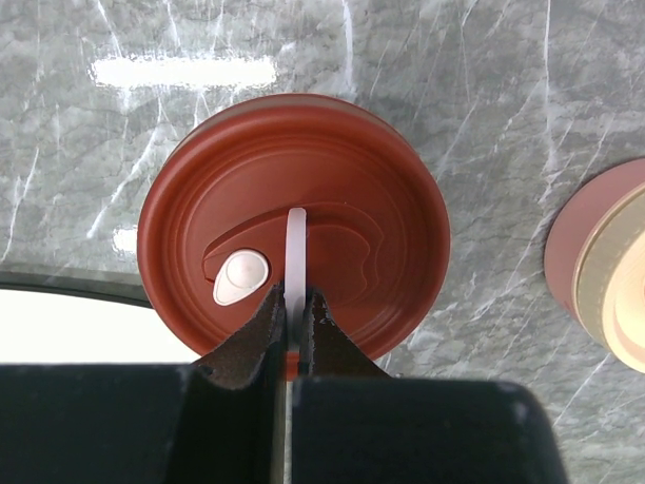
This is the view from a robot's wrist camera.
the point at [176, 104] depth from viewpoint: 22.8 cm.
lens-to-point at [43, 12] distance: 20.9 cm.
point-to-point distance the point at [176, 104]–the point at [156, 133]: 2.0 cm.
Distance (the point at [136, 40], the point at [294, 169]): 14.6 cm.
